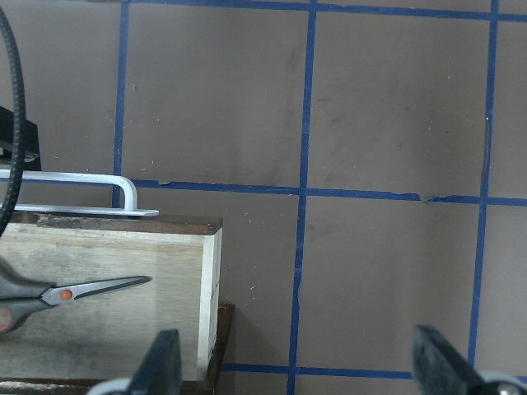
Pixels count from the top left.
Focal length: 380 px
(1) Looking at this photo, what's the depth of the scissors at (25, 296)? A rough figure will do.
Solution: about 0.34 m
(2) Quick one: lateral offset from the jaws to the scissors at (25, 296)? A rough figure will do.
Solution: 0.23 m left
